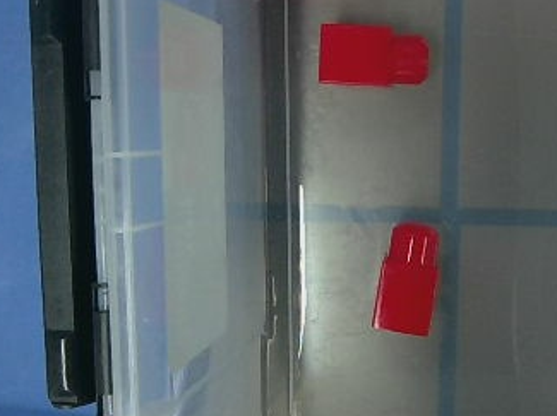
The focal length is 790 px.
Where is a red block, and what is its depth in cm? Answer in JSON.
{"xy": [407, 279], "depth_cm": 41.6}
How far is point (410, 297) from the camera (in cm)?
41.6
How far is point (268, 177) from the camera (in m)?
0.45
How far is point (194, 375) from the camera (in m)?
0.35
